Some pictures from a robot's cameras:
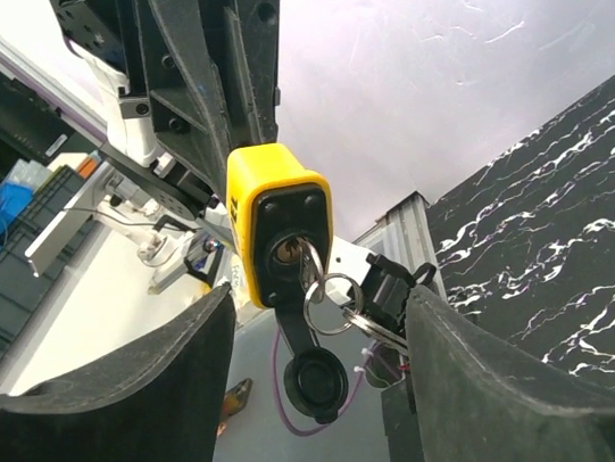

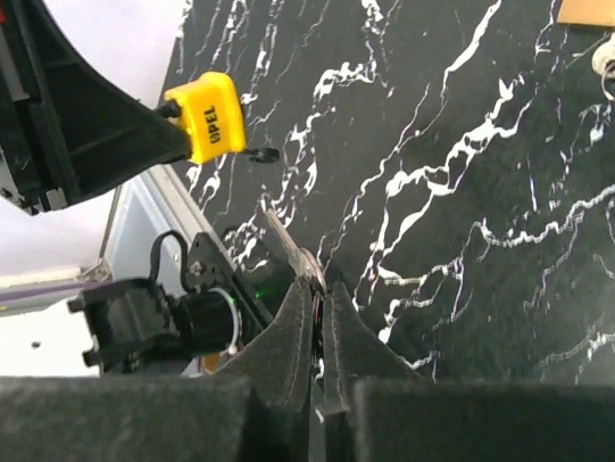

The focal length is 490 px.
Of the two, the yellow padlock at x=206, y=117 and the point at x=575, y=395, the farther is the yellow padlock at x=206, y=117.
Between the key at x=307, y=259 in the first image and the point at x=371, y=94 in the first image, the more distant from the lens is the point at x=371, y=94 in the first image.
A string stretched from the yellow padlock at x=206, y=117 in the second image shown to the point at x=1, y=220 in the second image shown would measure 50 cm.
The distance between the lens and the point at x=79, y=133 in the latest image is 23 cm.
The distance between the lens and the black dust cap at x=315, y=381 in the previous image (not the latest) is 17 cm.
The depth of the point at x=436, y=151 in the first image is 83 cm.
